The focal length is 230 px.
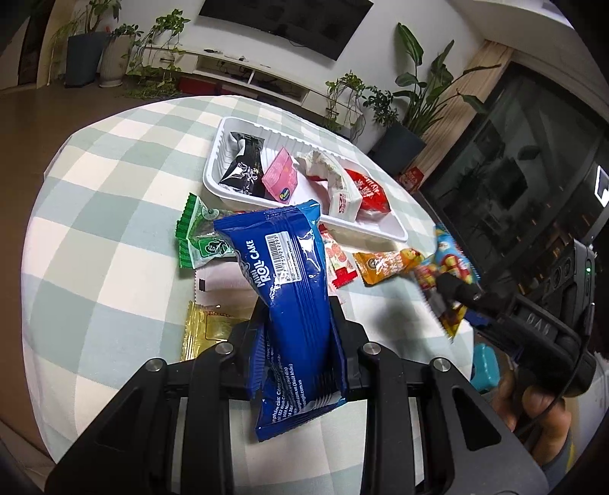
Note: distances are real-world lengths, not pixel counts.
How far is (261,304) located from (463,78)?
10.247ft

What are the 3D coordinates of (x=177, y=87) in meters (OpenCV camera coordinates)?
(-1.086, -1.428, 1.564)

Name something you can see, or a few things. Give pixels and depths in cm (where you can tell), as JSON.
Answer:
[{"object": "white tray", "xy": [244, 128]}, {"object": "red packet", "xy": [371, 192], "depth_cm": 33.3}, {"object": "green packet", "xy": [200, 232], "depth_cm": 18.2}, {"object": "blue mini roll cake pack", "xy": [293, 289], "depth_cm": 9.6}, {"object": "orange packet", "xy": [385, 265], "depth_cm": 27.2}, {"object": "black packet", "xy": [244, 160], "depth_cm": 25.6}]

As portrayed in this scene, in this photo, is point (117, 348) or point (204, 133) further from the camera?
point (204, 133)

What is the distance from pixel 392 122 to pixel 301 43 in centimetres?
121.2

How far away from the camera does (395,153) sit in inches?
86.82

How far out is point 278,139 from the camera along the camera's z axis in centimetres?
37.9

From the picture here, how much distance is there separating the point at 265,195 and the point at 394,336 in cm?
21.5

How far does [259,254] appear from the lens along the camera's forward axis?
3.91 inches

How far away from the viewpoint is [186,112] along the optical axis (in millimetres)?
342

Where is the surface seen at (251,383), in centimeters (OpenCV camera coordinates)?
(-1.5, 4.4, 6.4)

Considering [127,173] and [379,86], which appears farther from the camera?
[379,86]

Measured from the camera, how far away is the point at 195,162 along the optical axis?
0.861 ft

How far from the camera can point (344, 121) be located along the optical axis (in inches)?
81.05

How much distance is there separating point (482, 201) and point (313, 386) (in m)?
3.07

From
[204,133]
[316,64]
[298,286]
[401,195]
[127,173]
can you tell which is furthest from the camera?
[316,64]

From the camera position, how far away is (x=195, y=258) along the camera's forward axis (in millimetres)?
172

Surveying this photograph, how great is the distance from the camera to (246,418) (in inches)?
4.69
